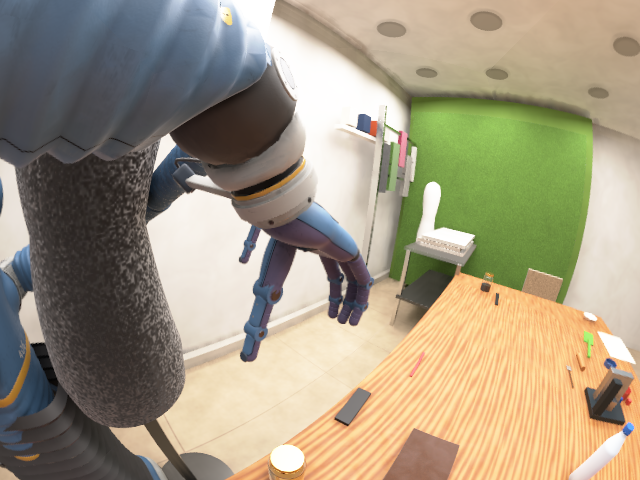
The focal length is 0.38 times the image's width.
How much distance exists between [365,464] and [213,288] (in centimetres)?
155.0

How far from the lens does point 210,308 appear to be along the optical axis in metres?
1.689

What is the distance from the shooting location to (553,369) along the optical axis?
682 millimetres

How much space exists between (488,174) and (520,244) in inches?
38.30

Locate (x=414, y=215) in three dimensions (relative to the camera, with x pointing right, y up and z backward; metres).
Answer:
(1.346, 0.349, -3.309)

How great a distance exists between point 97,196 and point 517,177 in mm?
3491

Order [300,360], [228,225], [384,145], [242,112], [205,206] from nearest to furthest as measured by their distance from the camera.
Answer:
[242,112] < [205,206] < [228,225] < [300,360] < [384,145]

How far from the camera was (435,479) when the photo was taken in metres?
0.354

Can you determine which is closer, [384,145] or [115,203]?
[115,203]

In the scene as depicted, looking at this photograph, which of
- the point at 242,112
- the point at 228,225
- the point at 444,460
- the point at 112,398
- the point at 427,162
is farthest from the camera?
the point at 427,162

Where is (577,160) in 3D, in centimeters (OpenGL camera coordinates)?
(308.1, 95.1, -164.9)

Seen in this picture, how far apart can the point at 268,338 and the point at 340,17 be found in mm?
3030

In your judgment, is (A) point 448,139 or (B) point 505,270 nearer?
(B) point 505,270

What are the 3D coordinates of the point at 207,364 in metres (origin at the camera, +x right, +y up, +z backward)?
(-0.877, -0.970, -1.605)

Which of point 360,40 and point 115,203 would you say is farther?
point 360,40

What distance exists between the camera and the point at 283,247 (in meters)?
0.213

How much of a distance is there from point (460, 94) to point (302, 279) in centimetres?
336.6

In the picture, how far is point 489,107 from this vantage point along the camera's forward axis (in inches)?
94.95

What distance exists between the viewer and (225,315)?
5.932 feet

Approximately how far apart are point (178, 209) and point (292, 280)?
1278mm

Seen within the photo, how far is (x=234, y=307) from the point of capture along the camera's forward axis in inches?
73.28

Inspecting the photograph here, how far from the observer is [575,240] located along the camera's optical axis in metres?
1.873

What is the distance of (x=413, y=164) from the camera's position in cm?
313.3
